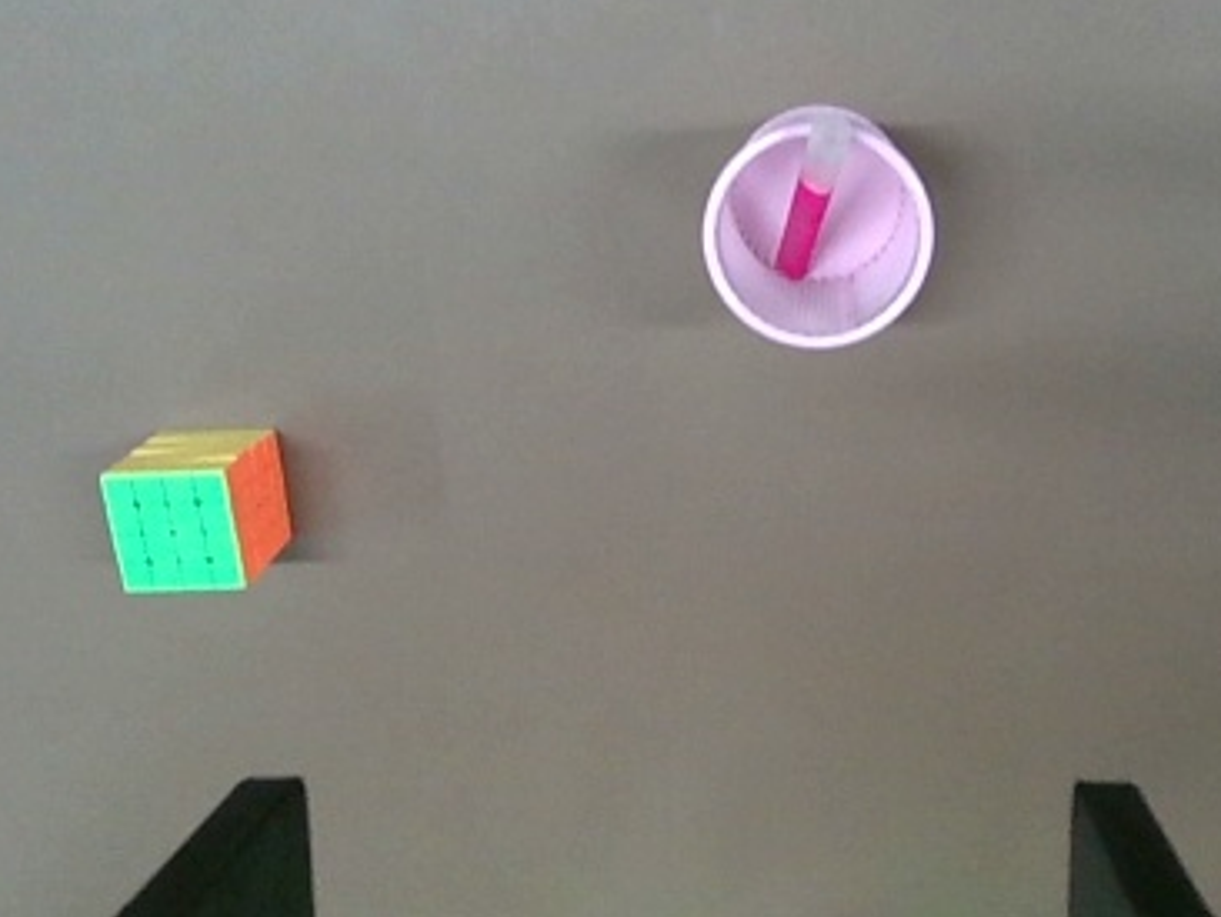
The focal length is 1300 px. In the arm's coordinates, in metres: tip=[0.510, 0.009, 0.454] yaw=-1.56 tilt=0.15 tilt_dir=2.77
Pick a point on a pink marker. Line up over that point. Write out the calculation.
Pink marker: at (835, 131)
Where the gripper would land: (799, 312)
Gap right in the image: about 0.017 m
Gap up in the image: about 0.077 m
Image right, in the arm's axes = (cos(yaw), sin(yaw)) = (cos(-1.56), sin(-1.56)) = (0.011, -1.000)
Image up, in the arm's axes = (-sin(yaw), cos(yaw)) = (1.000, 0.011)
Move = gap right * image right + gap up * image up = 0.017 * (0.011, -1.000) + 0.077 * (1.000, 0.011) = (0.077, -0.016) m
Goal = tip + move = (0.510, 0.009) + (0.077, -0.016) = (0.587, -0.007) m
Length of the move = sqrt(0.077^2 + (-0.016)^2) = 0.079 m
Lined up before the move (within 0.02 m)? 0.079 >= 0.02, so no
